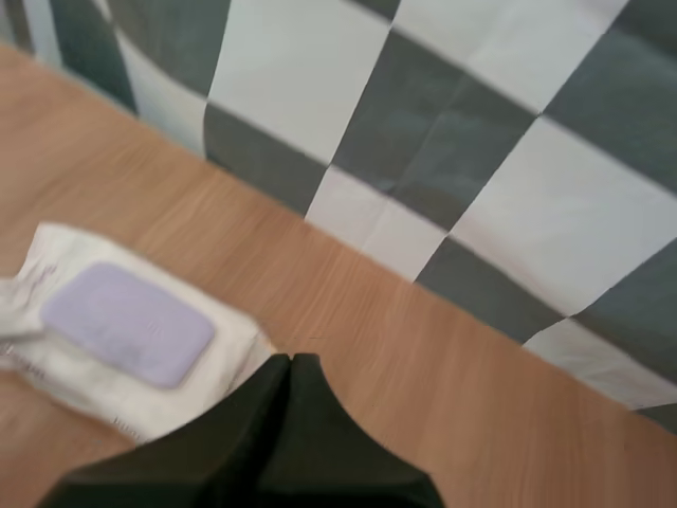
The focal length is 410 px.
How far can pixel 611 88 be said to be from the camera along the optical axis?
0.321 m

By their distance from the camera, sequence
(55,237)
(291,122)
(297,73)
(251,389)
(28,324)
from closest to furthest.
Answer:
(251,389), (28,324), (55,237), (297,73), (291,122)

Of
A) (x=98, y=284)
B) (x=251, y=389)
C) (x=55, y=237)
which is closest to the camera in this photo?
(x=251, y=389)

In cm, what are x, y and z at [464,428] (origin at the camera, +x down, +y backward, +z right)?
(17.5, -41.9, 12.7)

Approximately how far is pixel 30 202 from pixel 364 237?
0.355 m

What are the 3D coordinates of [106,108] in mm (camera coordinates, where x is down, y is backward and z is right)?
(-190, -514, -297)

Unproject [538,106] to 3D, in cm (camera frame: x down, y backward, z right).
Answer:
(-13.2, -35.2, 17.1)

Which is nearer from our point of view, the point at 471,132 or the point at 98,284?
the point at 98,284

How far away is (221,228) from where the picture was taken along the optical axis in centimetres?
46.5

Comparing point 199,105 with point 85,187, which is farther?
point 199,105

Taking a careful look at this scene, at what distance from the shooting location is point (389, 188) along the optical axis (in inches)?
18.09

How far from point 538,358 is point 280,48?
1.529ft

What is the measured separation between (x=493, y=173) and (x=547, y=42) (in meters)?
0.118

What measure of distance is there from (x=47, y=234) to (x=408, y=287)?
1.229ft

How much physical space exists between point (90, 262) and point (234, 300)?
5.29 inches

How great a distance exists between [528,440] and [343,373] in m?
0.215

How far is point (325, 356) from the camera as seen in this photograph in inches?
16.37

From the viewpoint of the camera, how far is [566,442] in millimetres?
450

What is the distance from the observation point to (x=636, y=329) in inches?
16.45

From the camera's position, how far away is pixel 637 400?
48.9cm

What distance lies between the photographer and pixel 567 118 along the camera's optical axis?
34.7 centimetres

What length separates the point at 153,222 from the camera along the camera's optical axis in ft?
1.444

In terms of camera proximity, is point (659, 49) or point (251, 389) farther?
point (659, 49)
